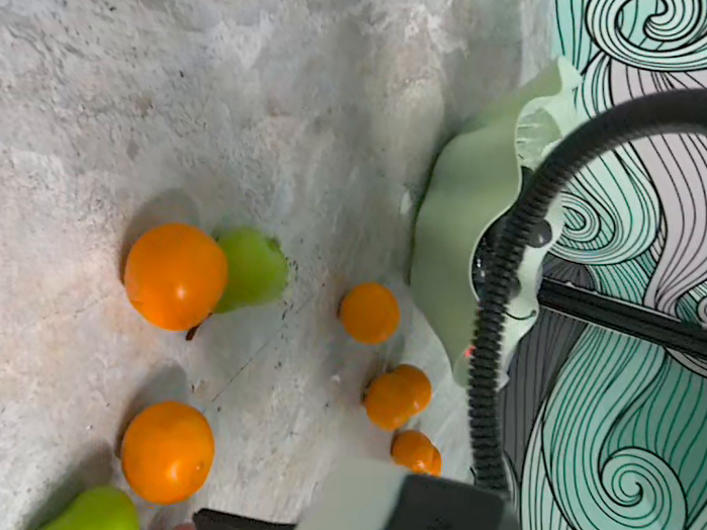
Is the orange at (169,437) too wide for fingers limited to a 49 mm opening? Reply YES or NO.
Answer:
NO
Horizontal centring check: should the orange at (169,437) move left or right, with the camera held still?
Answer:
right
